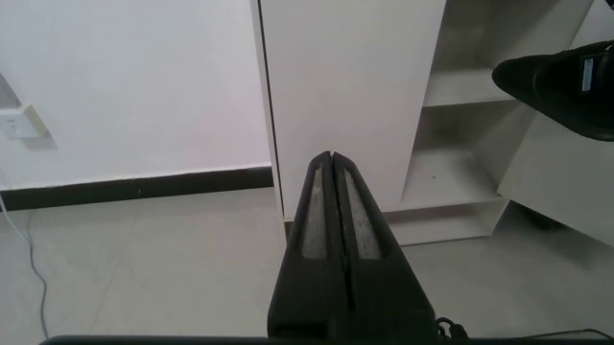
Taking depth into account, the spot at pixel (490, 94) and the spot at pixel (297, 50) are 14 inches apart.
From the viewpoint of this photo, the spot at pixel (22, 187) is 28 inches away.
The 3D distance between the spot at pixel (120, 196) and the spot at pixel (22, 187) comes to 8 inches.
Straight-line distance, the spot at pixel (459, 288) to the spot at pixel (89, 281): 29 inches.
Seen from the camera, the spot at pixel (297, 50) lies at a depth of 15 inches.
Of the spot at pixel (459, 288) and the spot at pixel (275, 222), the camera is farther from the spot at pixel (275, 222).
